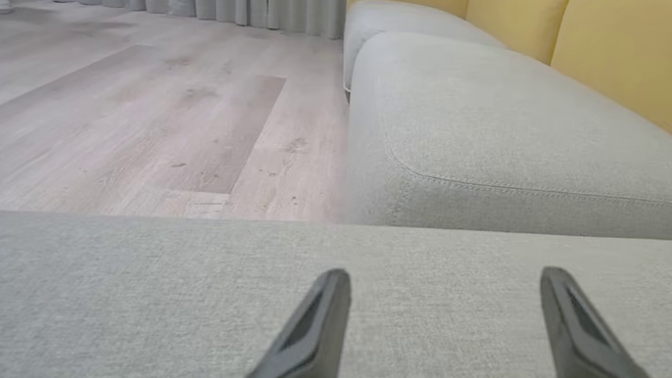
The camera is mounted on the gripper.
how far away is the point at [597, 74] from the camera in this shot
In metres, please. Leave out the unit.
1.151
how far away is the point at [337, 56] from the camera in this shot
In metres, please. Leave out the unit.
2.812
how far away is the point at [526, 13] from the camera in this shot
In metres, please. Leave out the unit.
1.637
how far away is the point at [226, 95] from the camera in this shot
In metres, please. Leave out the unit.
1.877
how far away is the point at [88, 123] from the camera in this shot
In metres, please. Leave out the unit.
1.489
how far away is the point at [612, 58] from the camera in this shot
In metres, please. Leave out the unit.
1.087
